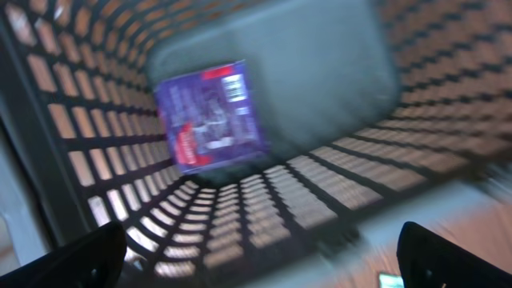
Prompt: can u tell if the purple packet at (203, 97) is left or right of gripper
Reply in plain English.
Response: Left, I think.

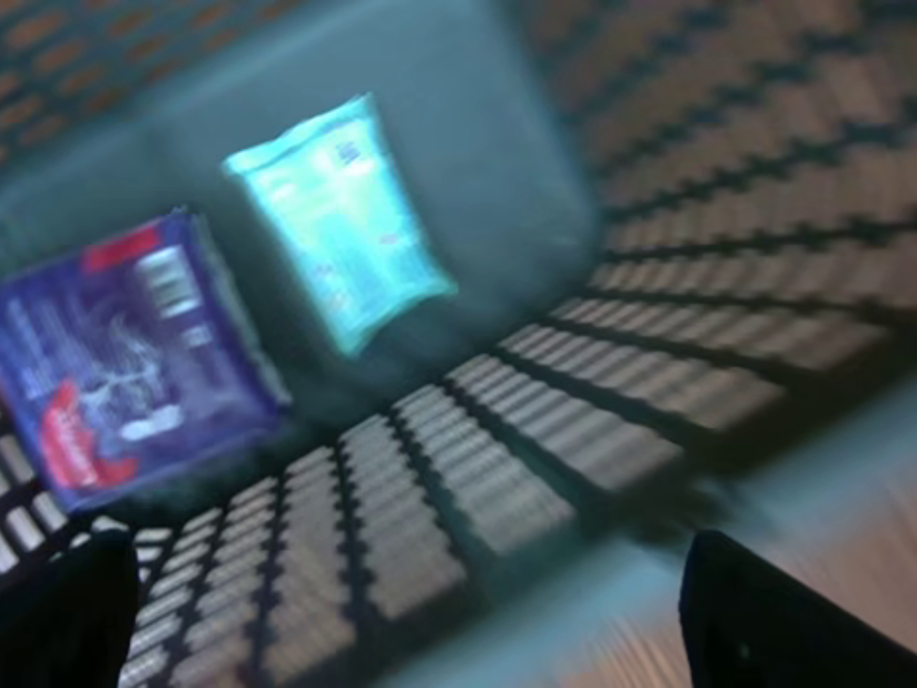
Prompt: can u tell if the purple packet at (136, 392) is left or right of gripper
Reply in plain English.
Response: Left, I think.

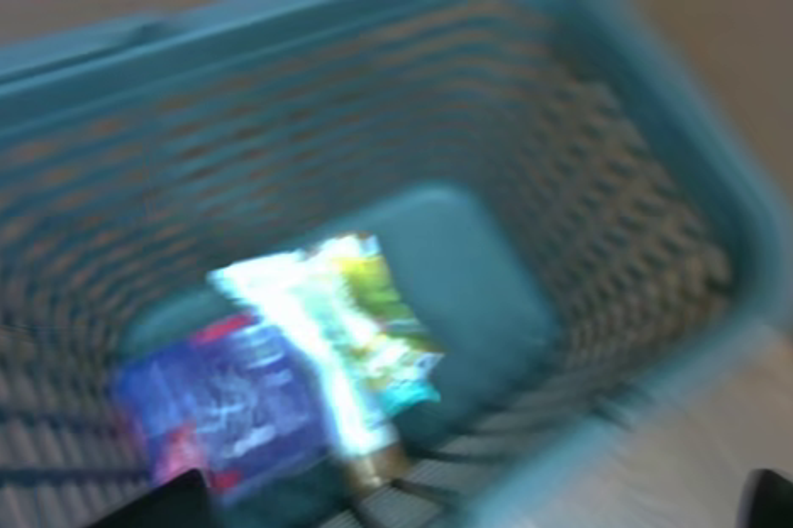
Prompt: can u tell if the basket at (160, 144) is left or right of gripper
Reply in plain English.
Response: Left, I think.

